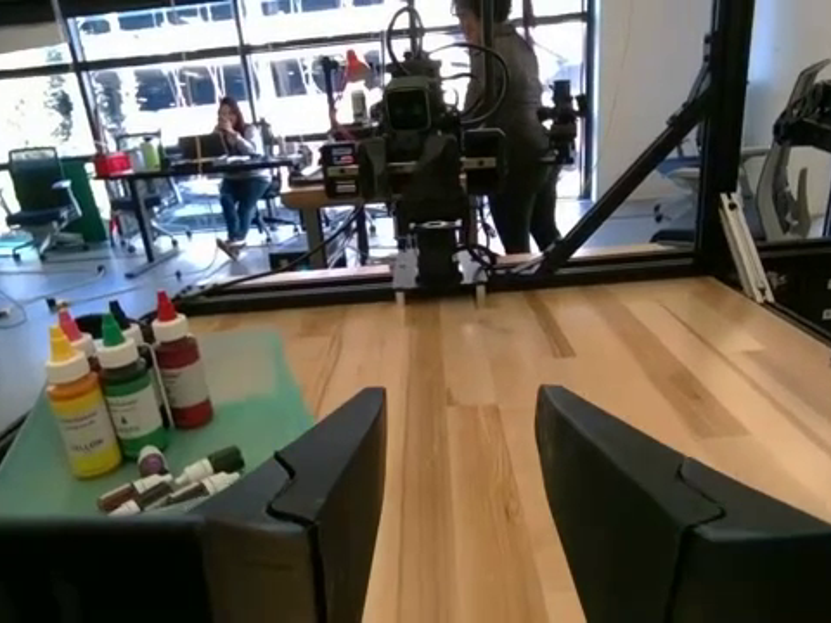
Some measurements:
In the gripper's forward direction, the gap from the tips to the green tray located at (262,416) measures 333 millimeters.
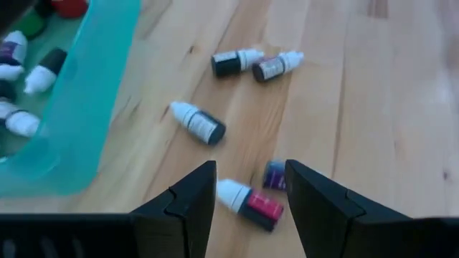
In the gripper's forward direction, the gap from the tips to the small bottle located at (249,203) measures 20 millimeters.
